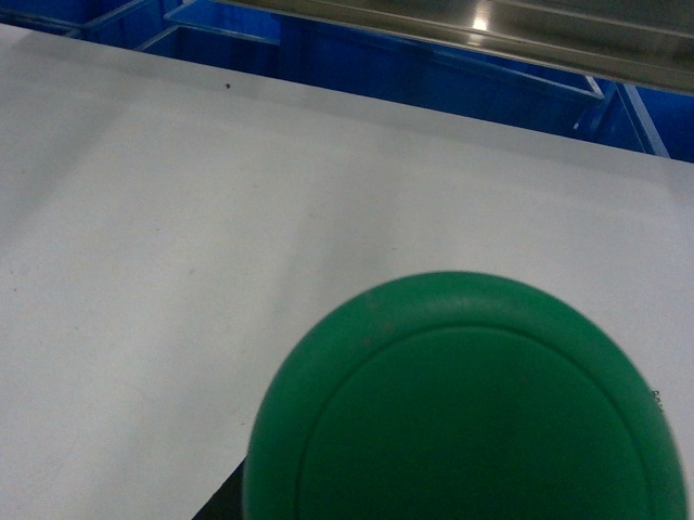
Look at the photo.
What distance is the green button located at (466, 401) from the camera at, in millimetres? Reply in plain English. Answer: The depth of the green button located at (466, 401) is 62 millimetres.
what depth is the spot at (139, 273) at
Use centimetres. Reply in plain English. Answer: In camera coordinates, the spot at (139, 273) has a depth of 27.5 centimetres.
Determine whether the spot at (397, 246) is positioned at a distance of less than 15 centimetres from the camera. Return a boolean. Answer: false
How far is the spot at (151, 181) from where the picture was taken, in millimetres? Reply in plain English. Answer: From the lens, the spot at (151, 181) is about 320 millimetres away.
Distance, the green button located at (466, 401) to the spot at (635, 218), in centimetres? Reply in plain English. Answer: Measured point to point, the green button located at (466, 401) and the spot at (635, 218) are 35.5 centimetres apart.
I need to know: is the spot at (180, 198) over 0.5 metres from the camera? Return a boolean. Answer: false
